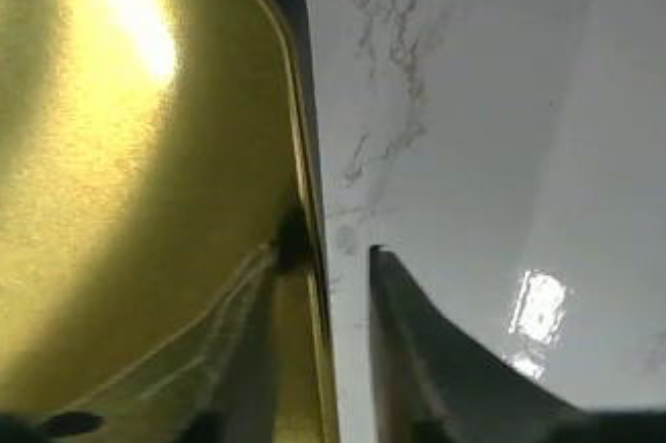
Operator: OK, so which way does the gold tray at (x=43, y=103) need to be slid to line up with the gripper, left or right in this view?
Robot: Right.
Operator: Would the fingertips stop short of being level with the gold tray at (x=43, y=103) if the gripper moved 2 inches the way it points?
Robot: No.
